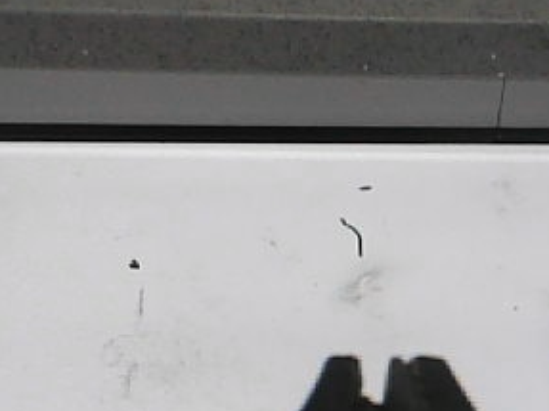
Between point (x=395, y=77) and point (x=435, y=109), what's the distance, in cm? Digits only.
3.8
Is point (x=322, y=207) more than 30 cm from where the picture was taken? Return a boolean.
True
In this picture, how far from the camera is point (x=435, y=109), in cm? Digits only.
60.1
